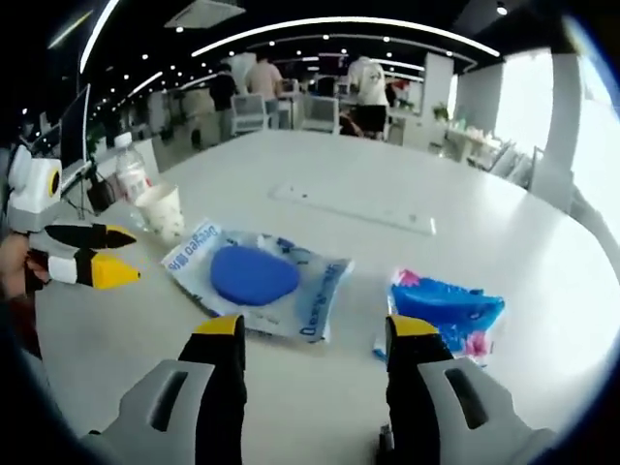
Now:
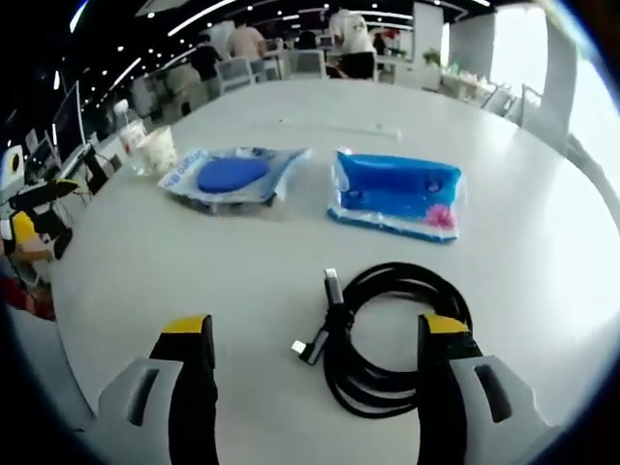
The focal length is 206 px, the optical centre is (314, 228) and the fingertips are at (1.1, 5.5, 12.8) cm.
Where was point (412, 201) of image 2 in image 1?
[454, 332]
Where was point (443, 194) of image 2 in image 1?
[482, 321]
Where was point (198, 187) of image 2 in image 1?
[212, 286]
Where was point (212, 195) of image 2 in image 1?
[232, 306]
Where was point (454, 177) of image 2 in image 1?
[497, 309]
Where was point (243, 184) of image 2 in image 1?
[272, 298]
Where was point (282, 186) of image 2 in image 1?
[327, 324]
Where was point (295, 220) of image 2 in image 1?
[337, 354]
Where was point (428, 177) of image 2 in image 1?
[474, 309]
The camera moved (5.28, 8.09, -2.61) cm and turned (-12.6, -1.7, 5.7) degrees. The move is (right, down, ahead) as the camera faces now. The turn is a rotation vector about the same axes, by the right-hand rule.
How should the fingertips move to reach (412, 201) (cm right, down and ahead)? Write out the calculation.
Match in image 1: (454, 332)
Lens distortion: too large to triangulate
Depth by eye ≈ 18.9 cm
Right of the camera ≈ 9.8 cm
Down from the camera ≈ -2.7 cm
From the fingertips = (right, down, depth) - fingertips = (9.8, -2.7, 18.9) - (1.1, 5.5, 12.8) = (8.7, -8.2, 6.1) cm
Is that point where the fingertips would close? no
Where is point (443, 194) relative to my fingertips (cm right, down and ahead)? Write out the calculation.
Match in image 1: (482, 321)
Lens distortion: too large to triangulate
Depth by eye ≈ 18.1 cm
Right of the camera ≈ 13.3 cm
Down from the camera ≈ -3.6 cm
From the fingertips = (right, down, depth) - fingertips = (13.3, -3.6, 18.1) - (1.1, 5.5, 12.8) = (12.2, -9.1, 5.3) cm
Is that point where the fingertips would close? no
